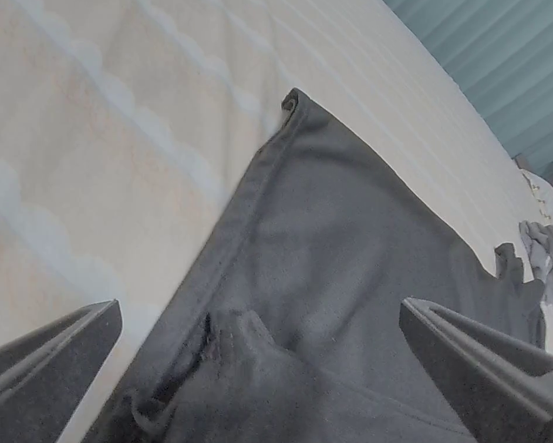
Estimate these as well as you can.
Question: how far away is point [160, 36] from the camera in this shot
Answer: 17.2 centimetres

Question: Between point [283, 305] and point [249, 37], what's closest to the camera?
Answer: point [283, 305]

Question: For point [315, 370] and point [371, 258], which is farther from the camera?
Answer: point [371, 258]

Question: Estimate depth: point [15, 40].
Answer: 10.6 centimetres

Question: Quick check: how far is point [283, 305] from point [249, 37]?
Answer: 22.1 centimetres

